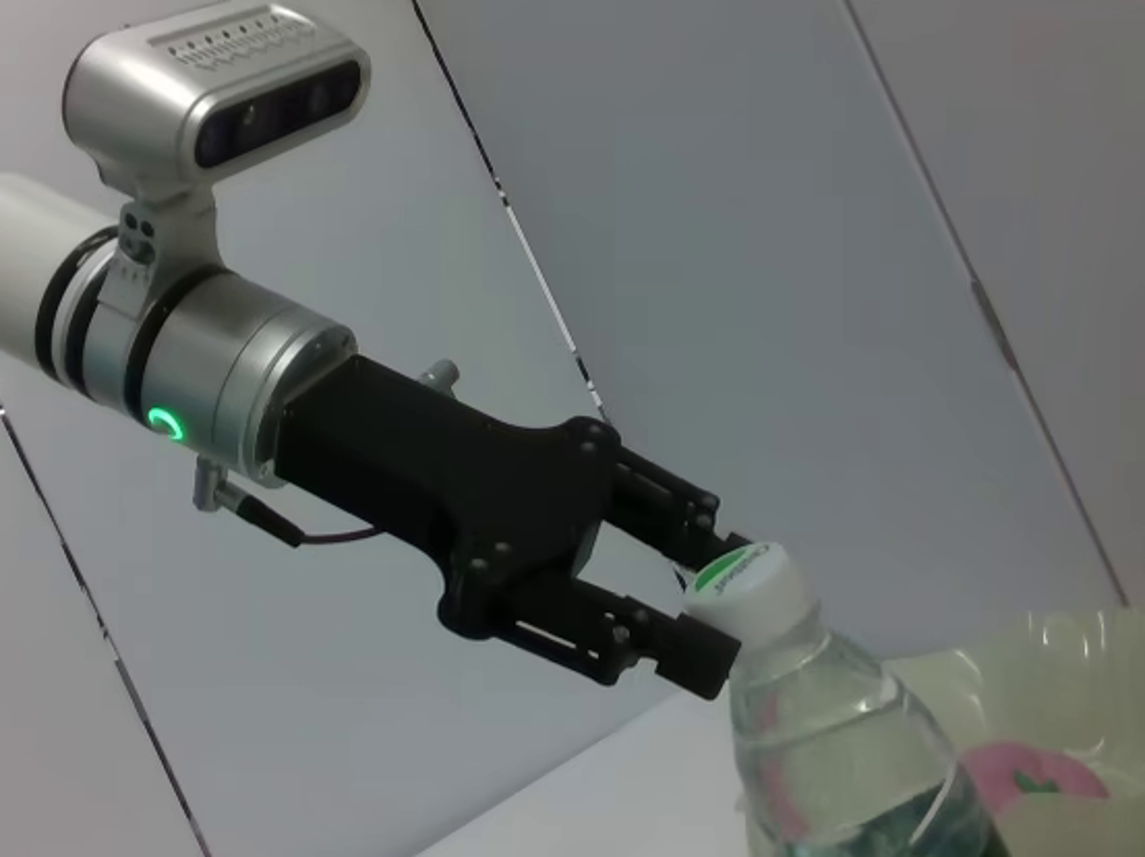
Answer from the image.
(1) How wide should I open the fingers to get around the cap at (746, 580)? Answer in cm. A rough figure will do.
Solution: Around 3 cm across.
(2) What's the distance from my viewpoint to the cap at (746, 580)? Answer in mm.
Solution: Looks like 374 mm.
